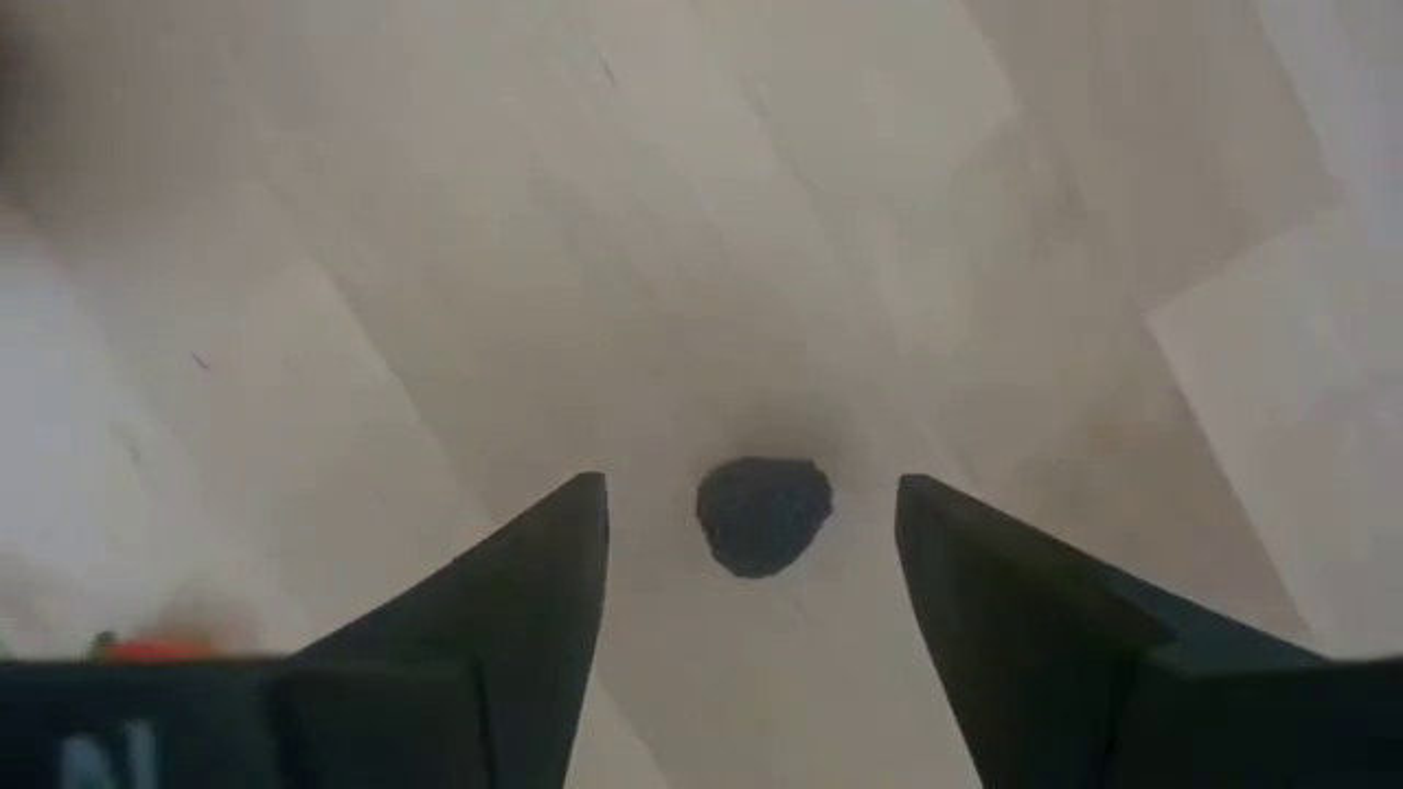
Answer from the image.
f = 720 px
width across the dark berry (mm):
26
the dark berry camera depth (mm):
142
